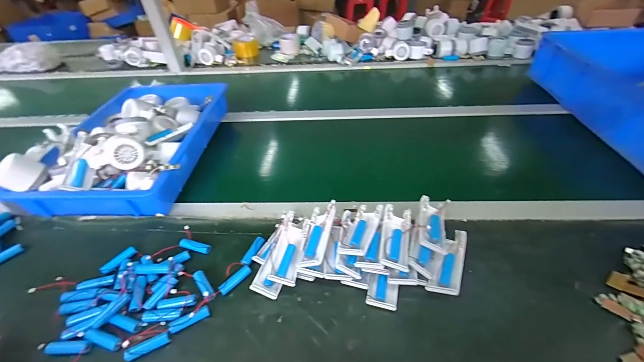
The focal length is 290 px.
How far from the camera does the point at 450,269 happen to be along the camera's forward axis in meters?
0.395

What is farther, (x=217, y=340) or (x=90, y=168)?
(x=90, y=168)

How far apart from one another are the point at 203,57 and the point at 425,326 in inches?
42.97

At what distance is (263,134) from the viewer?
86.2cm

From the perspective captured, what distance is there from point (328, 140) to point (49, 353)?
0.715 m

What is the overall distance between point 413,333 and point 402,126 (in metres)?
0.725

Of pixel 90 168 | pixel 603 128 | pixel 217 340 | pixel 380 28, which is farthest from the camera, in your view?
pixel 380 28

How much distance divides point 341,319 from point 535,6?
204.3 cm

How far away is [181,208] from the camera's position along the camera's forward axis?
0.545m

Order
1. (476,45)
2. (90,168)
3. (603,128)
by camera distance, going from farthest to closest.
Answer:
1. (476,45)
2. (603,128)
3. (90,168)

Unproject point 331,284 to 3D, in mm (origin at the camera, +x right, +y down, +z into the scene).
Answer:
(13, 149, 414)

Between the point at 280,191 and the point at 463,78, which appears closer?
the point at 280,191

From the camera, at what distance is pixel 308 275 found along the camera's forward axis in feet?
1.388

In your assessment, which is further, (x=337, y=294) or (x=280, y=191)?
(x=280, y=191)

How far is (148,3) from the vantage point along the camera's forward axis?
35.07 inches

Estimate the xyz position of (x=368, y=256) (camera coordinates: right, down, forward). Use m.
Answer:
(0.064, 0.105, 0.397)

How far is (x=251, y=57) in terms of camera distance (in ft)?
3.638

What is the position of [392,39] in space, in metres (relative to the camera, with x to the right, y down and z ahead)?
(0.253, -0.505, 1.027)

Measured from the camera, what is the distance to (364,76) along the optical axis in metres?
1.084

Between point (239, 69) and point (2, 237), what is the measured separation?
31.46 inches

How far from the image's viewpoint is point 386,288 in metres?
0.400

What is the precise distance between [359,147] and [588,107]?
1.799 feet

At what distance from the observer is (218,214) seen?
52.7 centimetres
